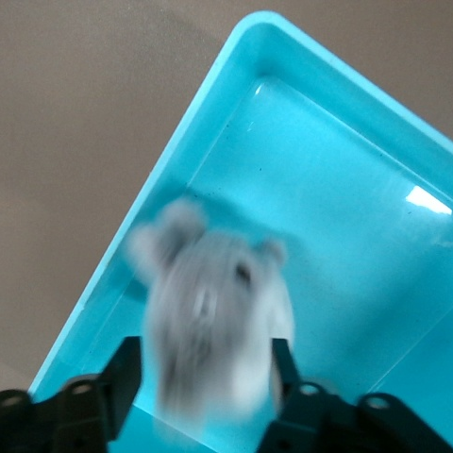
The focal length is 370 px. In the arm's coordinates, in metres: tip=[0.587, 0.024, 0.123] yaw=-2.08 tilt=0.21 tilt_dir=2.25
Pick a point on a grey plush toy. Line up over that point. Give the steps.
Grey plush toy: at (210, 311)
Going straight down, the gripper lands at: (208, 349)
Gap right in the picture: about 0.001 m
Gap up in the picture: about 0.017 m
Picture right, in the arm's axes = (cos(yaw), sin(yaw)) = (cos(-2.08), sin(-2.08)) = (-0.487, -0.873)
Picture up, in the arm's axes = (-sin(yaw), cos(yaw)) = (0.873, -0.487)
Move = gap right * picture right + gap up * picture up = 0.001 * (-0.487, -0.873) + 0.017 * (0.873, -0.487) = (0.014, -0.009) m
Target = tip + move = (0.587, 0.024) + (0.014, -0.009) = (0.601, 0.015) m
Length of the move = sqrt(0.014^2 + (-0.009)^2) = 0.017 m
Lined up before the move (within 0.02 m)? 0.017 < 0.02, so yes
